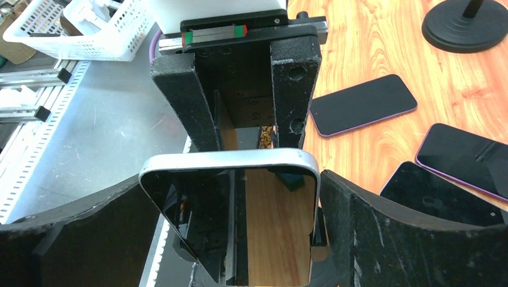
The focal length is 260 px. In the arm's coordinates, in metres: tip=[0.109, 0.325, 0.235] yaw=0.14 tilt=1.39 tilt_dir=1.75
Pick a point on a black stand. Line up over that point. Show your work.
Black stand: at (459, 30)
Where the gripper would land: (286, 235)
Offset right in the image ≈ 0.290 m
Offset up in the image ≈ 0.282 m
Image right, in the arm's axes = (cos(yaw), sin(yaw)) = (cos(0.14), sin(0.14)) = (0.990, 0.140)
Image up, in the arm's axes = (-sin(yaw), cos(yaw)) = (-0.140, 0.990)
Move = offset right × image right + offset up × image up = 0.290 × (0.990, 0.140) + 0.282 × (-0.140, 0.990) = (0.248, 0.320) m
Goal = tip + move = (0.109, 0.325) + (0.248, 0.320) = (0.357, 0.645) m
Distance to move = √(0.248² + 0.320²) = 0.405 m
Lined up before the move (within 0.02 m)? 0.405 ≥ 0.02, so no
